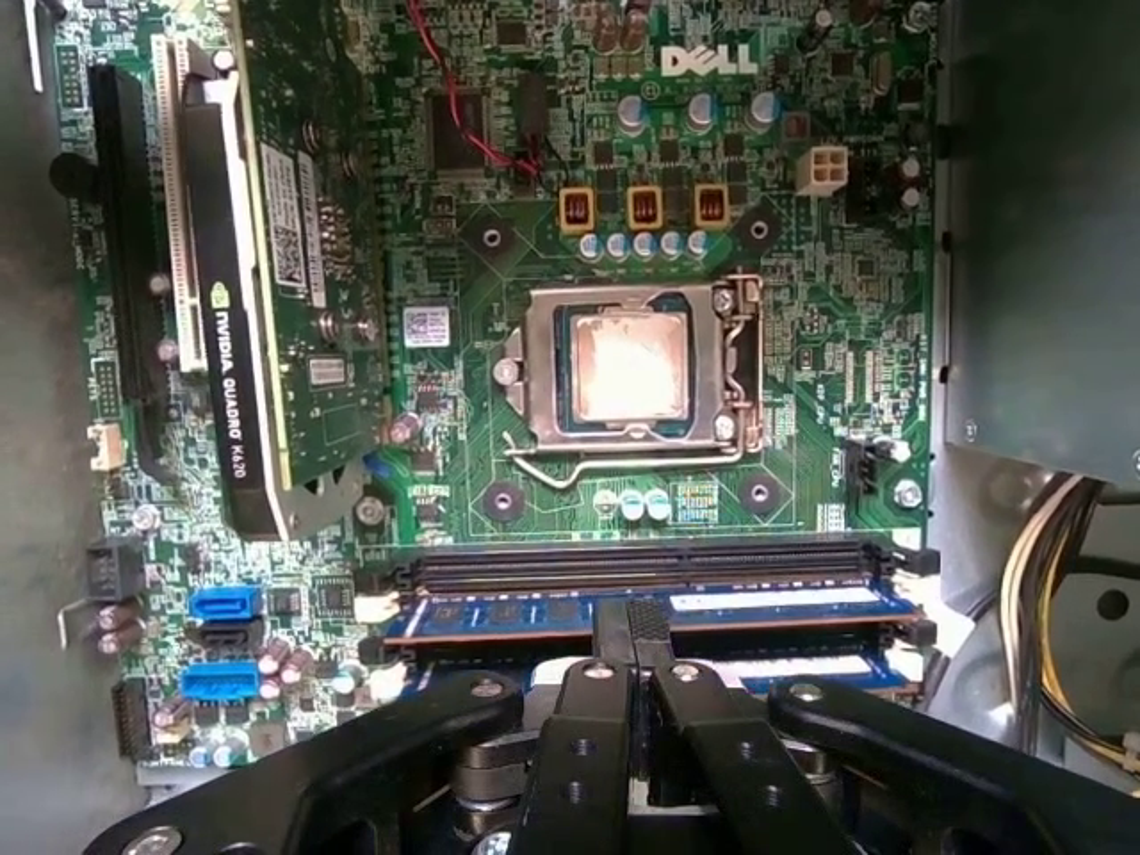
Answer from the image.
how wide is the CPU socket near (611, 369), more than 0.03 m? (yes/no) yes
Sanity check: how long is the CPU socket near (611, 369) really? about 0.075 m
